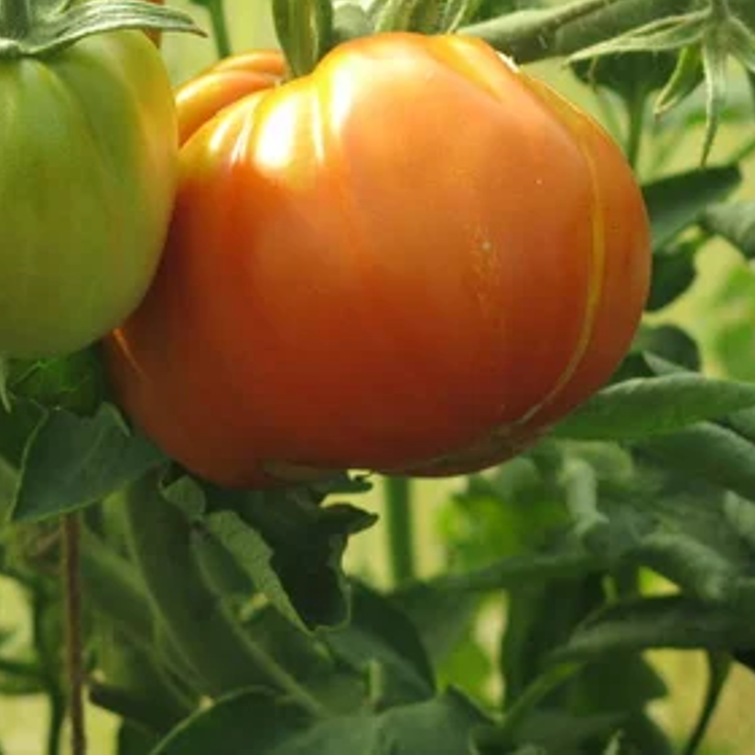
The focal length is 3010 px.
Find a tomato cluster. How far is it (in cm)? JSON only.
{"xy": [195, 198], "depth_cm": 55.5}
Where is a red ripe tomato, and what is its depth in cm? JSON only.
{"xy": [384, 265], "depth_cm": 53.2}
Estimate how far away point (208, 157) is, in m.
0.558
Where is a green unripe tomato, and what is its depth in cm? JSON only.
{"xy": [4, 184], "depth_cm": 50.6}
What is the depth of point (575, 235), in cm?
53.8
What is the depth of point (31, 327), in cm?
52.3
